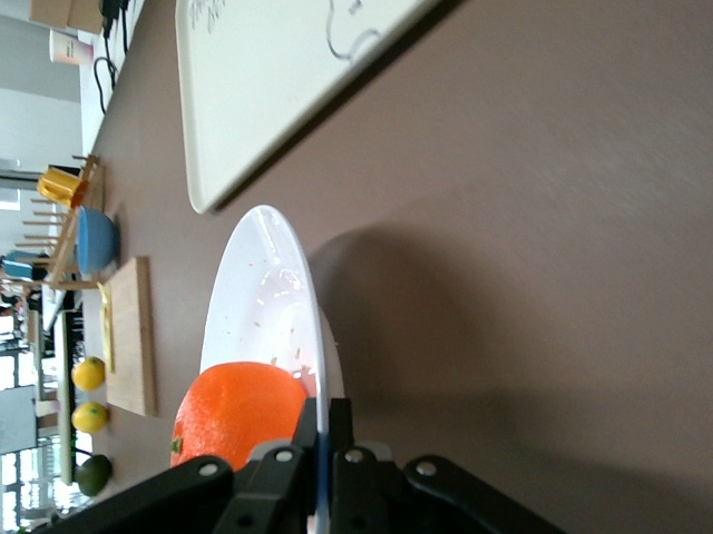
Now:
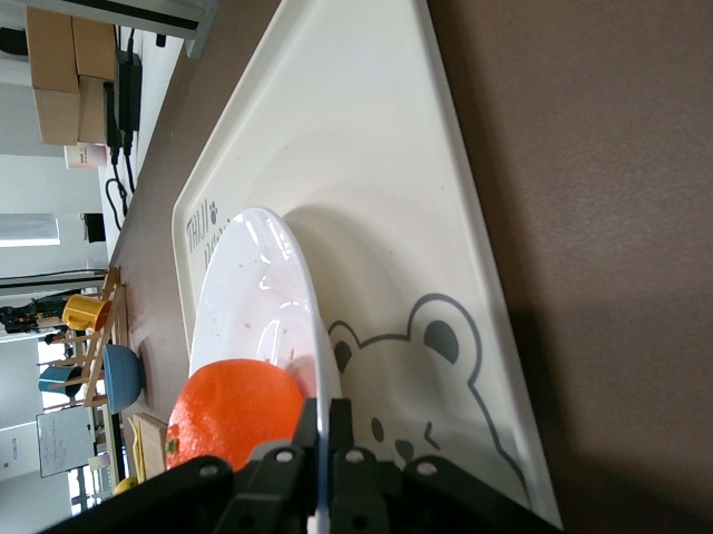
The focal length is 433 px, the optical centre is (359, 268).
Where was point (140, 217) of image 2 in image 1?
[134, 65]
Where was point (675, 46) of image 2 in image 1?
out of view
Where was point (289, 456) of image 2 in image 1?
on the gripper
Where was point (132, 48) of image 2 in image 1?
out of view
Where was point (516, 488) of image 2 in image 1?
out of view
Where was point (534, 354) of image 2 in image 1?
out of view
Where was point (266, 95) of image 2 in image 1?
out of view
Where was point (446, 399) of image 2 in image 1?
out of view
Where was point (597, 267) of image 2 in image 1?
out of view
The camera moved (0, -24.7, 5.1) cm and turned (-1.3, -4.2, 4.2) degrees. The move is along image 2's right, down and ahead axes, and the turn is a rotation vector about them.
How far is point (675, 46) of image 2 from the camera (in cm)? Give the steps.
Same point in image 1: out of view, so can't triangulate
Depth ≈ 9.2 cm
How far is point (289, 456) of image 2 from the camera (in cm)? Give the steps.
Same point in image 1: it moves with the camera, so can't triangulate
Depth ≈ 11.7 cm
